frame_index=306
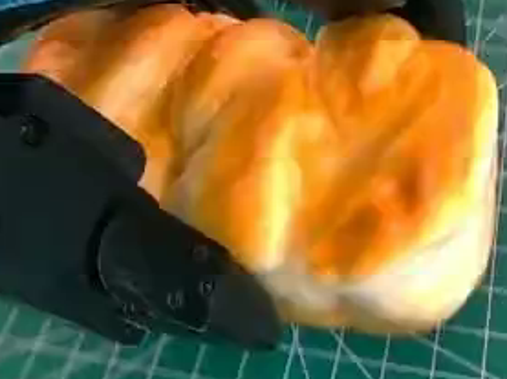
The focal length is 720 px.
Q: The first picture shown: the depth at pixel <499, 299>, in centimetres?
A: 14.7 cm or so.
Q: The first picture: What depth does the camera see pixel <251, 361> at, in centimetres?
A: It's about 15.3 cm away.
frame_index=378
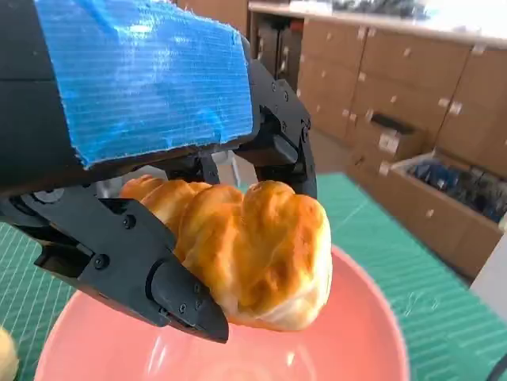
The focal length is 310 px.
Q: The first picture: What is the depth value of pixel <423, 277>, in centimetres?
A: Somewhere near 11.6 cm.
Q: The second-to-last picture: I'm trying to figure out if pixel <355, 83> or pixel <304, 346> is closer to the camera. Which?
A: It looks like pixel <355, 83> is nearer.
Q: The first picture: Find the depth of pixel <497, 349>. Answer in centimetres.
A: About 14.2 cm.
